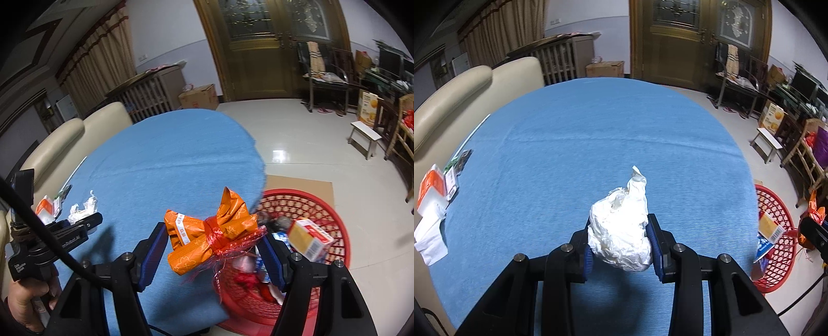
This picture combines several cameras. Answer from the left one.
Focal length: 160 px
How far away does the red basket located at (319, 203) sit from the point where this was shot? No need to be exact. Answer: 24 centimetres
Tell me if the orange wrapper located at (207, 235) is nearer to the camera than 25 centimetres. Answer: yes
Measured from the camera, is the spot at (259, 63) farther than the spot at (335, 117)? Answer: yes
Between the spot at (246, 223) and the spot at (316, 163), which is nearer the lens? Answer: the spot at (246, 223)
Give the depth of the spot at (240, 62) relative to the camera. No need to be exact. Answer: 187 centimetres
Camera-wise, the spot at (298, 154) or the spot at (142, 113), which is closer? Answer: the spot at (298, 154)
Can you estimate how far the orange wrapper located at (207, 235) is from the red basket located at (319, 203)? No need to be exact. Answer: 25 centimetres
